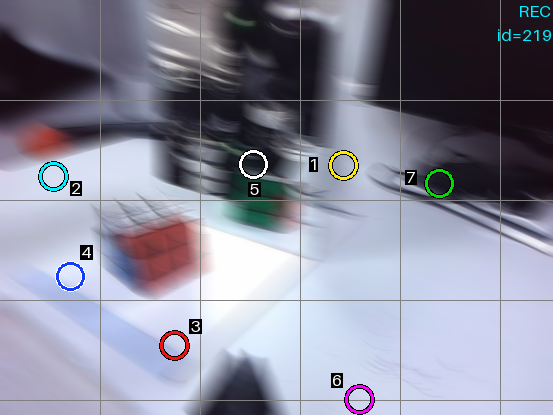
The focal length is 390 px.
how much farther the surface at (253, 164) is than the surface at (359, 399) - 7.7 in
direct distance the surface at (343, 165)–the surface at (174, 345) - 9.3 in
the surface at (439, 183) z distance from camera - 18.1 in
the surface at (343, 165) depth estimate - 15.9 in
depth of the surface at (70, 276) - 13.2 in
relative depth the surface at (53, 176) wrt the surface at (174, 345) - 11.6 in
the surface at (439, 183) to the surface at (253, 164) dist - 8.6 in
